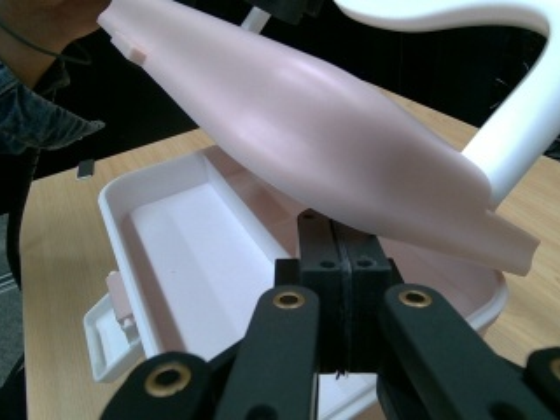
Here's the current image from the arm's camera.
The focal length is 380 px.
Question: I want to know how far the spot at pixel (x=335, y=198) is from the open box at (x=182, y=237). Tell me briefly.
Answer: Close to 18.9 centimetres.

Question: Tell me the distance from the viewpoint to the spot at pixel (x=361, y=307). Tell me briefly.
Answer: Roughly 7.7 centimetres.

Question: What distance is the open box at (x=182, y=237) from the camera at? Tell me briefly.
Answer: Around 25.3 centimetres.

